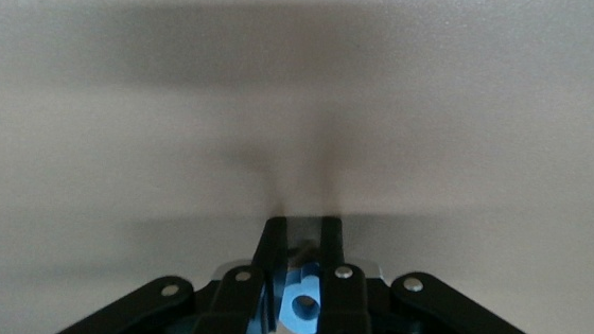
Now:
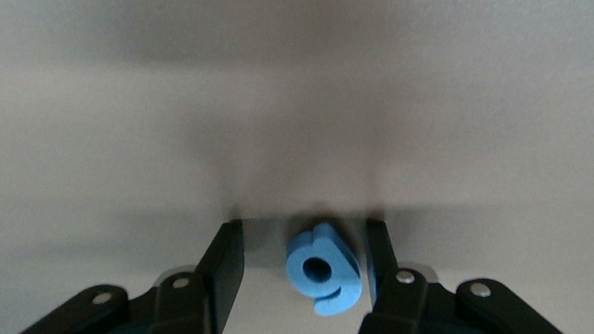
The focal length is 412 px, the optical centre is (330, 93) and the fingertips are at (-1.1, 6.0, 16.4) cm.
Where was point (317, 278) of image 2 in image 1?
[305, 315]
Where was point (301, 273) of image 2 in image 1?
[290, 310]
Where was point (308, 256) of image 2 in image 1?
[297, 293]
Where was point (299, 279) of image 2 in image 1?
[288, 316]
